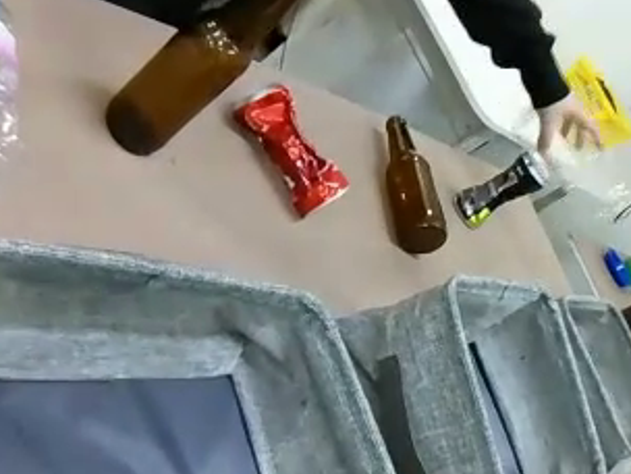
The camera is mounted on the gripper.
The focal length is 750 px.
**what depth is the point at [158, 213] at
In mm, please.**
545 millimetres.

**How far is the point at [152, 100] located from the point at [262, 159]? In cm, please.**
18.3 centimetres.

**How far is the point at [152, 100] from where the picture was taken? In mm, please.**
527 millimetres.

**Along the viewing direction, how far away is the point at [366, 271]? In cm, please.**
73.5 centimetres.

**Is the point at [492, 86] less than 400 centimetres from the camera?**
Yes.

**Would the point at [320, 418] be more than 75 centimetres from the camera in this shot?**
No.

